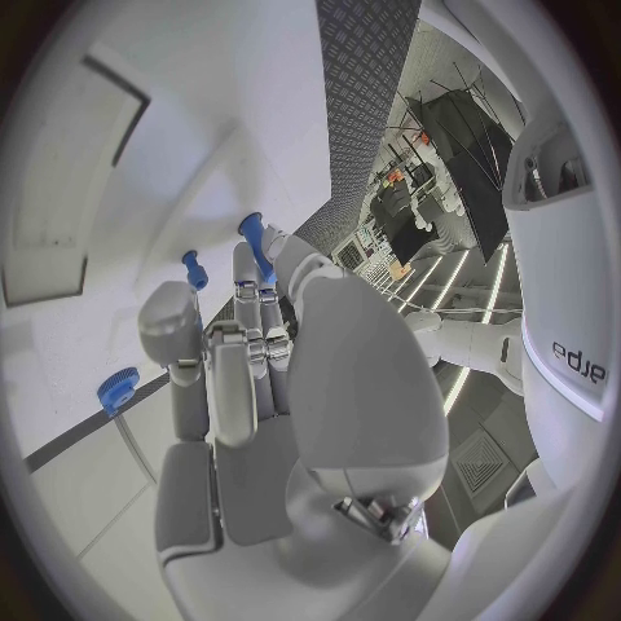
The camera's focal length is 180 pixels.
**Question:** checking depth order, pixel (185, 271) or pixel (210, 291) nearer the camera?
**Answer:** pixel (185, 271)

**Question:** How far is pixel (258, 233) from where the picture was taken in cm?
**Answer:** 12.1 centimetres

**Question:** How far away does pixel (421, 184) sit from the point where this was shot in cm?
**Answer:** 166.9 centimetres

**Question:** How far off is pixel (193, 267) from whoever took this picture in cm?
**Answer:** 10.1 centimetres

